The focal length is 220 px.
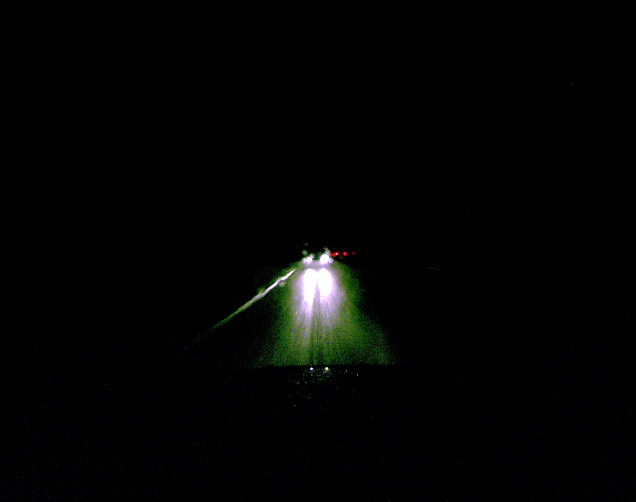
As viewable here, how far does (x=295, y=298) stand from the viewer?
8.08 meters

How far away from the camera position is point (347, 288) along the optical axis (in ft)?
31.9

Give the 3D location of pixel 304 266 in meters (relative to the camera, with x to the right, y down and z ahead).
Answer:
(-1.66, 1.43, 24.54)

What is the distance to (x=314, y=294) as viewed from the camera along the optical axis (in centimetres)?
877

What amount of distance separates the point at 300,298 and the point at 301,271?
10435 millimetres

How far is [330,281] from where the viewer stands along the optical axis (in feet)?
39.8

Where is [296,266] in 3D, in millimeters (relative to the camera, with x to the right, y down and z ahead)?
(-2295, 1279, 22225)

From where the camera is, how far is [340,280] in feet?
40.5

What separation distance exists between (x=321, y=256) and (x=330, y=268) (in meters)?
2.87

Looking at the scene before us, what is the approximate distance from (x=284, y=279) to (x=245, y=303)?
6.68 meters

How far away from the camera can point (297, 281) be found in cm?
1256

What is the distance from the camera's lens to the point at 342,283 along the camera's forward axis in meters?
10.9

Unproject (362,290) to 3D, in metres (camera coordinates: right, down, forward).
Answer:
(1.79, 1.51, 9.22)

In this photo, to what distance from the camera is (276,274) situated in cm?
1468

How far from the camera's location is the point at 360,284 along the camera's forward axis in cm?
1078
